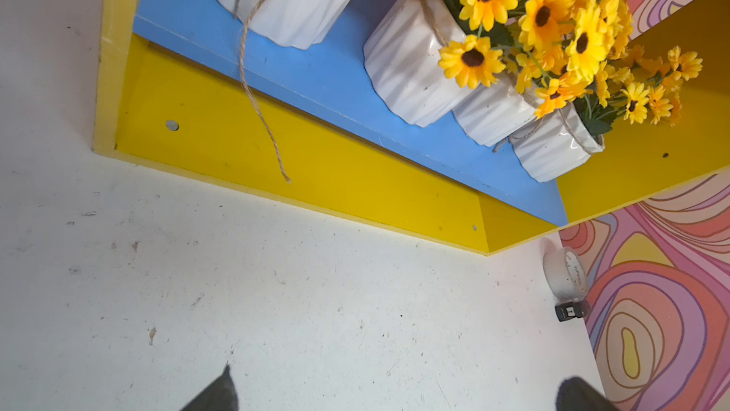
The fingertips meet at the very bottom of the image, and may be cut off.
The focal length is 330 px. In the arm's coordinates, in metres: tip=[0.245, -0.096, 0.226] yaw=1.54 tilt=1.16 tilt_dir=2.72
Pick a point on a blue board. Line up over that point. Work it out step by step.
Blue board: at (320, 80)
Spot straight below the gripper: (195, 409)
Offset right in the image ~ -0.009 m, after correcting for the viewing angle (in raw pixels, the point is right of the landing spot)
Offset up in the image ~ 0.185 m
Image right, in the arm's axes = (cos(yaw), sin(yaw)) = (cos(1.54), sin(1.54)) = (0.031, 1.000)
Image up, in the arm's axes = (-sin(yaw), cos(yaw)) = (-1.000, 0.031)
Move = offset right * image right + offset up * image up = -0.009 * (0.031, 1.000) + 0.185 * (-1.000, 0.031) = (-0.185, -0.003) m
Goal = tip + move = (0.245, -0.096) + (-0.185, -0.003) = (0.060, -0.099) m
Distance to move = sqrt((-0.185)**2 + (-0.003)**2) = 0.185 m
Lined up before moving (within 0.02 m)? 0.185 >= 0.02, so no
